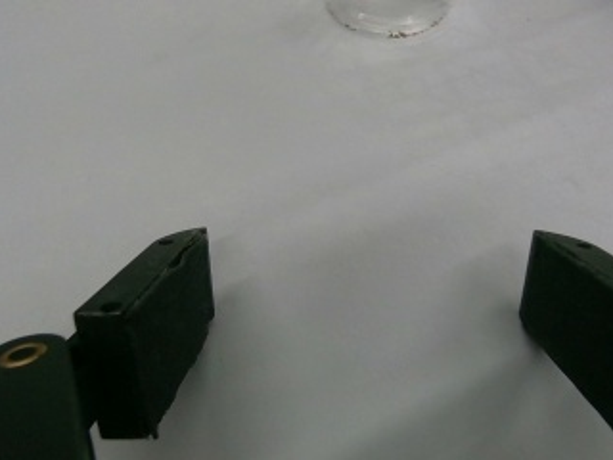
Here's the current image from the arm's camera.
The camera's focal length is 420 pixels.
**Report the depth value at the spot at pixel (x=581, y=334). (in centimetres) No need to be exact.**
About 7 centimeters.

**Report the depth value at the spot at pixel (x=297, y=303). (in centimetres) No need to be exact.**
About 11 centimeters.

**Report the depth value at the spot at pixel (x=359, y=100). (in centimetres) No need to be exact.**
About 14 centimeters.

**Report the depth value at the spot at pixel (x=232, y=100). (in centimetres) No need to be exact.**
About 14 centimeters.

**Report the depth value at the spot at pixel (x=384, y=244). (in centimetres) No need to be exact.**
About 11 centimeters.

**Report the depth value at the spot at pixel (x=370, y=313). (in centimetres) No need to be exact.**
About 10 centimeters.

